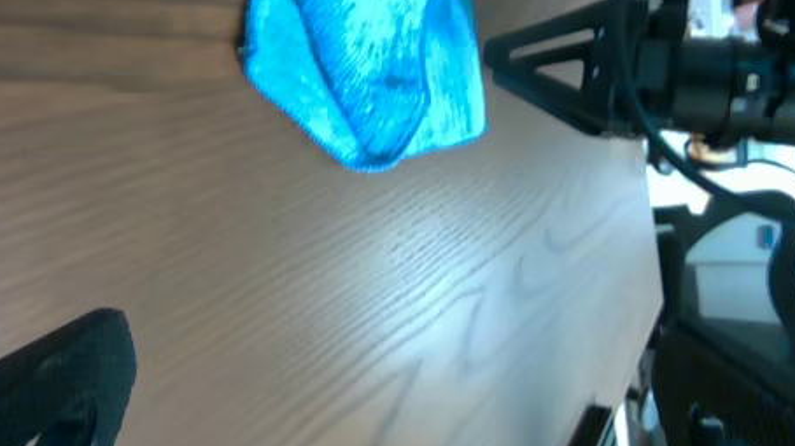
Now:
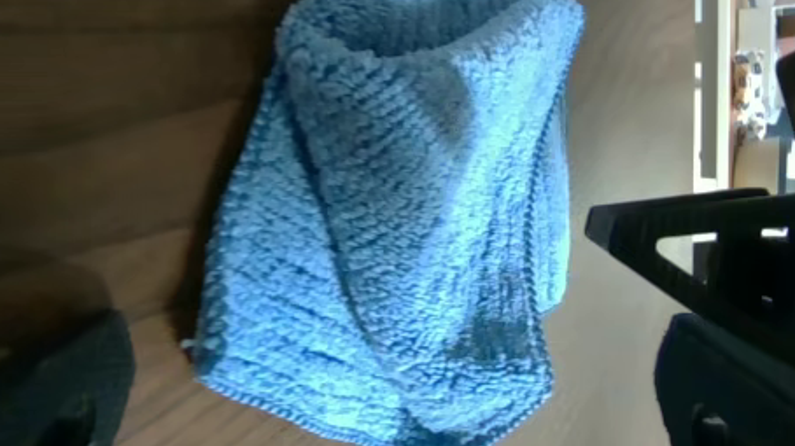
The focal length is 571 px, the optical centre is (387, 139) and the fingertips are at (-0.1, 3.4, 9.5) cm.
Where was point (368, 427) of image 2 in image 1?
[337, 143]
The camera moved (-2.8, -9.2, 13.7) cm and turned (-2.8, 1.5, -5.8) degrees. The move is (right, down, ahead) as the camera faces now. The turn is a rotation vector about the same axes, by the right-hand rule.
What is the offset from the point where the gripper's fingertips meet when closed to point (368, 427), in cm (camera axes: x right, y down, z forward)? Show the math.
Match in image 1: (337, 143)
Lens distortion: small
Without the rotation = (337, 143) rotated by (2.8, -1.5, 5.8) degrees = (323, 109)
Shift in y = 109 - 427 = -318 px
Pixels from centre = 109 - 139 = -30 px
Depth = (focal length × move down - pixels from centre × move ahead) / shift = (571 × (-9.2) - (-30) × 13.7) / (-318) = (-5253.2 - (-411)) / (-318) = -4842.2 / (-318) = 15.2 cm
Right of the camera = (x - centre x) × depth / focal length = (368 - 387) × 15.2 / 571 = -0.5 cm
Down from the camera = (y - centre y) × depth / focal length = (427 - 139) × 15.2 / 571 = 7.7 cm
Offset = (right, down, depth) - fingertips = (-0.5, 7.7, 15.2) - (-0.1, 3.4, 9.5) = (-0.4, 4.3, 5.7) cm
Would the fingertips close on that exact spot? no
